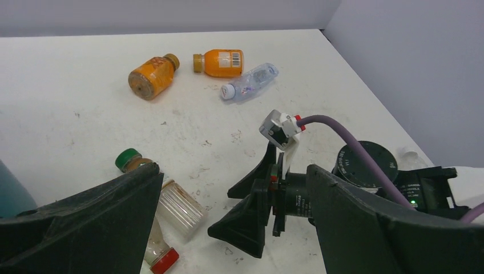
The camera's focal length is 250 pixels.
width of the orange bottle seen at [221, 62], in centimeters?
Somewhere near 6.2cm.
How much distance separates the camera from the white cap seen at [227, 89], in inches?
Around 21.5in.
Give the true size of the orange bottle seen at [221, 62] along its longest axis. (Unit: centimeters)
I'd say 11.6cm.
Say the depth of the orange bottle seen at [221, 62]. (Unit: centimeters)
Looks like 56.9cm.
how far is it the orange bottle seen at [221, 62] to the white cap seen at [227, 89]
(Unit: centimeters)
Somewhere around 7.4cm.
